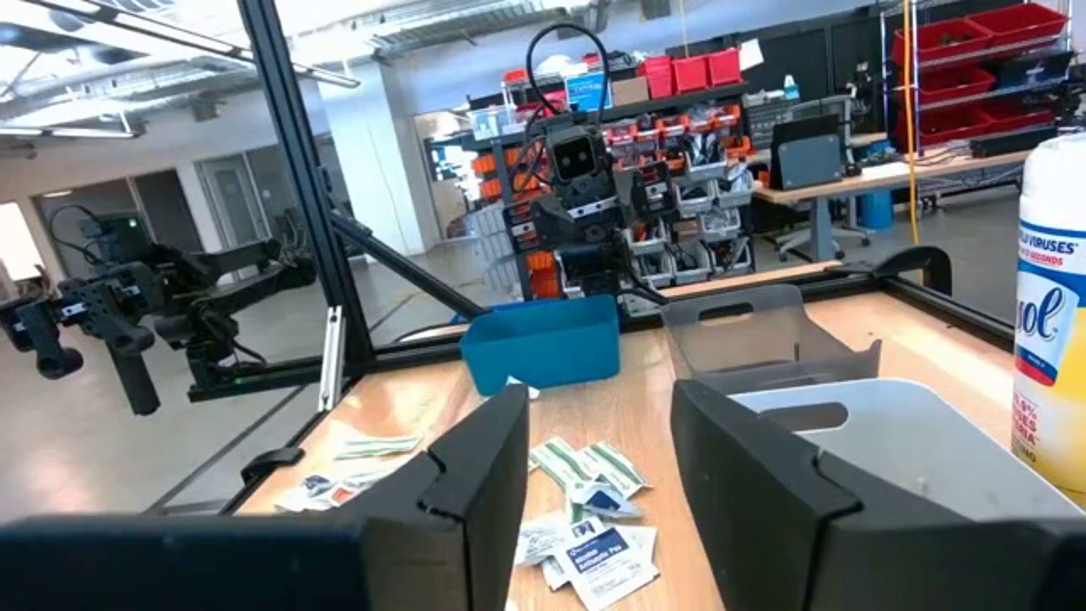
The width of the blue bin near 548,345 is 0.173 meters.
